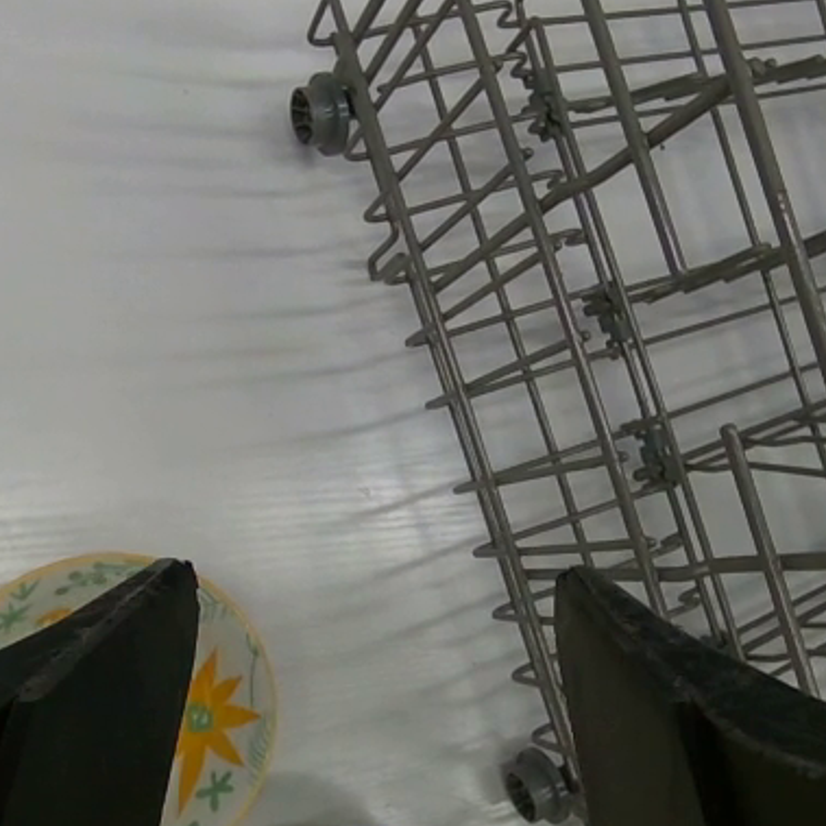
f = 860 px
I need to know which of the floral bowl at (227, 715) and the caster wheel at (539, 785) is closer to the gripper fingertips.

the floral bowl

